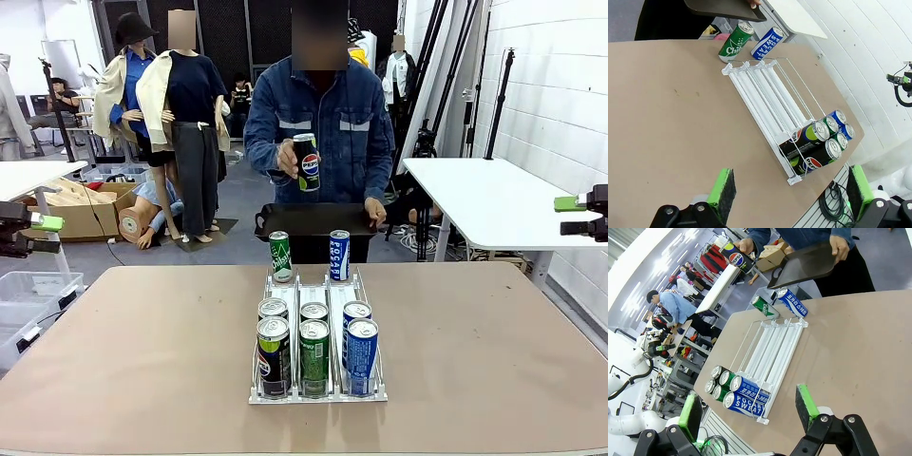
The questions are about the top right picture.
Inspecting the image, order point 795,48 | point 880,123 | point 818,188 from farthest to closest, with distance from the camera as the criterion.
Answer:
point 880,123, point 795,48, point 818,188

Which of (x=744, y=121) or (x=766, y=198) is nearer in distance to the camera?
(x=766, y=198)

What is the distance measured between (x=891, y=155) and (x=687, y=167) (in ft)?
6.224

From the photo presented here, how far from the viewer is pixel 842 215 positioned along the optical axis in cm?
82.8

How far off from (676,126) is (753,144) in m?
0.202

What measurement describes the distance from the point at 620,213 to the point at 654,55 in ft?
1.247

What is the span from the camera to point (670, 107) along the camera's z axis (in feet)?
1.471

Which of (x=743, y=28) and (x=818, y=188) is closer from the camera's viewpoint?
(x=743, y=28)

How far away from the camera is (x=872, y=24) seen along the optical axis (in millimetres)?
1563

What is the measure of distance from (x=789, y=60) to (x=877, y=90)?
47.44 inches

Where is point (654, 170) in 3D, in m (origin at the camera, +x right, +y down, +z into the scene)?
(-0.200, 0.109, 0.362)

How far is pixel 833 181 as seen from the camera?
34.53 inches

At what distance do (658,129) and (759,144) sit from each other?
0.859 ft

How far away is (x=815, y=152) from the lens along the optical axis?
50.4cm

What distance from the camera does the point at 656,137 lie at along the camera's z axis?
39.6 cm

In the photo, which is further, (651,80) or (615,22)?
(615,22)

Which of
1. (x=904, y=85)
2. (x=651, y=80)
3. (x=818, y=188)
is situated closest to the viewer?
(x=651, y=80)

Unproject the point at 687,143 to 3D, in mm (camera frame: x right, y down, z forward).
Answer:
(-154, 63, 435)

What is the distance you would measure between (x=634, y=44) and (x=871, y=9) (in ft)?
6.011

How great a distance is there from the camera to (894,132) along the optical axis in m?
1.644

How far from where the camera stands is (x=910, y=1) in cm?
128.1

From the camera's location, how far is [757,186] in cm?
49.0

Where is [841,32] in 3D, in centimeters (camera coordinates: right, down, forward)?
(75.6, -75.0, 178.2)
